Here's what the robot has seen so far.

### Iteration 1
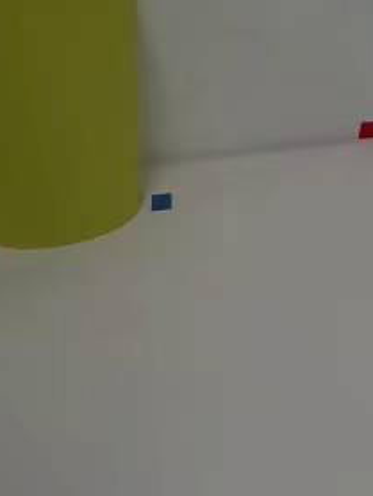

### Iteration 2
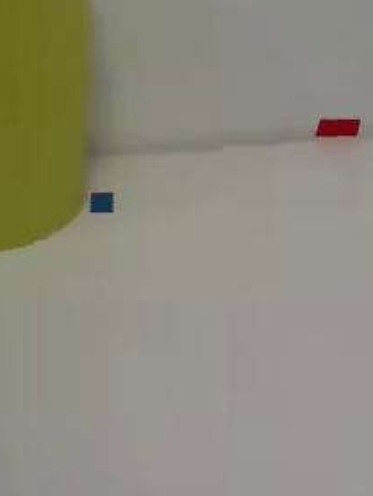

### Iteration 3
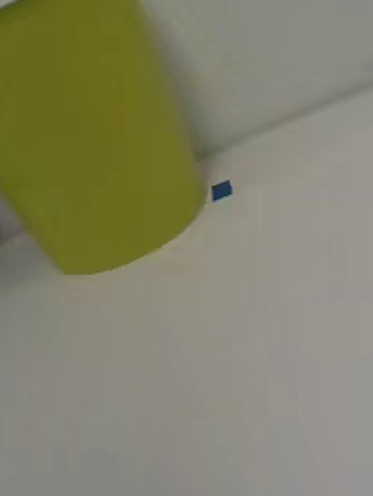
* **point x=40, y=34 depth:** 48.9 cm
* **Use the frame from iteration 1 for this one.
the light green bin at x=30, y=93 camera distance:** 51.4 cm
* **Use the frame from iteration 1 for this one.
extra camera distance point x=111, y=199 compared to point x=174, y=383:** 17.8 cm
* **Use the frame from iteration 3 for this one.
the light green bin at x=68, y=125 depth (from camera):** 52.7 cm
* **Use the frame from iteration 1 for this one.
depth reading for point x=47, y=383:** 42.1 cm
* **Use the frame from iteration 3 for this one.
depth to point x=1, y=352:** 54.6 cm
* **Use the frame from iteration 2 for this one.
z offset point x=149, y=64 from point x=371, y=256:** 13.8 cm
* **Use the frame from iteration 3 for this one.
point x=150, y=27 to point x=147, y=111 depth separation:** 12.2 cm
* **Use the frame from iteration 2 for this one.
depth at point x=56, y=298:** 45.8 cm
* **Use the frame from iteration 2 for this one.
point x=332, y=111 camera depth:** 69.2 cm
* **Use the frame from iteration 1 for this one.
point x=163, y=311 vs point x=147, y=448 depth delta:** 11.5 cm
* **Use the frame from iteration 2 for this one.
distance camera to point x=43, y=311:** 44.7 cm
